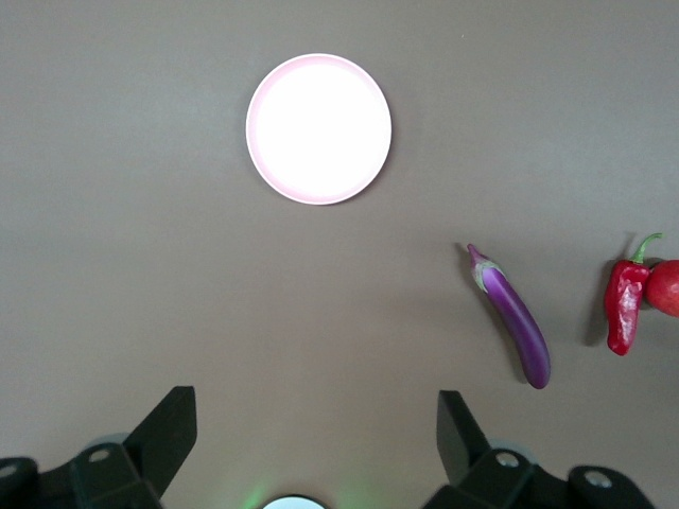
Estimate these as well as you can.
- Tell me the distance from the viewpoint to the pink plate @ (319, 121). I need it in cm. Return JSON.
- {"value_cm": 57.2}
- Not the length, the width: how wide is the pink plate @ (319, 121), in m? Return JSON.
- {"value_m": 0.197}
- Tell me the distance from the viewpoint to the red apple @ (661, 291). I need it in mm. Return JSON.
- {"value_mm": 558}
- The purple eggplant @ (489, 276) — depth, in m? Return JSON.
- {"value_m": 0.577}
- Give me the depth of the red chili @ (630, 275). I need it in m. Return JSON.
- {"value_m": 0.574}
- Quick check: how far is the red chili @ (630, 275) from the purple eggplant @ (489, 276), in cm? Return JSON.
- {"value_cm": 19.9}
